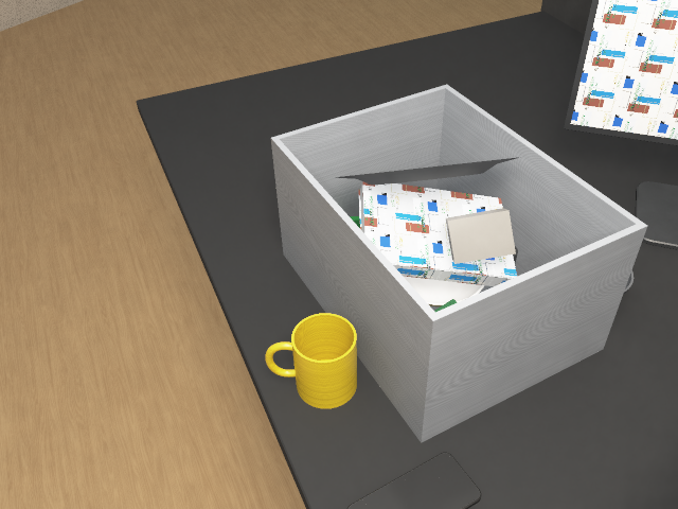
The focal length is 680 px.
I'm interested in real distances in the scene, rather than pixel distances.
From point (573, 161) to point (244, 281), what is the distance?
663mm

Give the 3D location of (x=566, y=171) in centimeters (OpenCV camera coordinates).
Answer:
(29.2, -10.7, 86.9)

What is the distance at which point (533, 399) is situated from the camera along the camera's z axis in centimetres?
87.2

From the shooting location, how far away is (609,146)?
1.301m

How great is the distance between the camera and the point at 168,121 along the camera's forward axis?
141.5cm

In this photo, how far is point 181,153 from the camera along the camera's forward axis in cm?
132.4

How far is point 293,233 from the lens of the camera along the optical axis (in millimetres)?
1004

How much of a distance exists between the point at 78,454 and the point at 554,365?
49.30 inches

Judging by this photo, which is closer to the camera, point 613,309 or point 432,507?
point 432,507

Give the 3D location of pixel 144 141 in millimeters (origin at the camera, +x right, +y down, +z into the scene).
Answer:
(-783, -454, 2718)

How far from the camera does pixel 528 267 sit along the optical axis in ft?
3.306

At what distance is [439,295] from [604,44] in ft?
1.443

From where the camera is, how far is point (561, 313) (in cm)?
80.8

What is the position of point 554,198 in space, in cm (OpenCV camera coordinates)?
(28.8, -7.4, 90.1)

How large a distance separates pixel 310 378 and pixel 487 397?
222 millimetres

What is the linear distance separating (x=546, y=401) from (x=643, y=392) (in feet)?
0.422

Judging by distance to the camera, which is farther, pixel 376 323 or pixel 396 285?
pixel 376 323

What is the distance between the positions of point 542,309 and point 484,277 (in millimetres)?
128

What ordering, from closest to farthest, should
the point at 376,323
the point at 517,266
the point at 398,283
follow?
the point at 398,283 → the point at 376,323 → the point at 517,266

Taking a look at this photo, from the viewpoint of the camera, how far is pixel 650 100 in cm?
101.8

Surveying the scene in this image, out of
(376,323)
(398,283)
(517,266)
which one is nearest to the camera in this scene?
(398,283)

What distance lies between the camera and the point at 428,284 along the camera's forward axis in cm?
99.6
